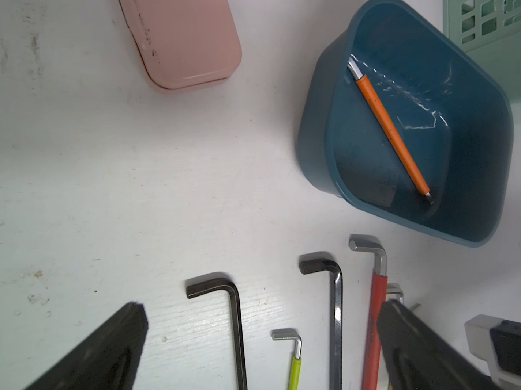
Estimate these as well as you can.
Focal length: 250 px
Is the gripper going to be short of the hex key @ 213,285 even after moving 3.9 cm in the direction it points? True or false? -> True
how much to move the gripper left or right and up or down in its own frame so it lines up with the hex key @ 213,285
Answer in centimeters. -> Left 4.1 cm and down 7.8 cm
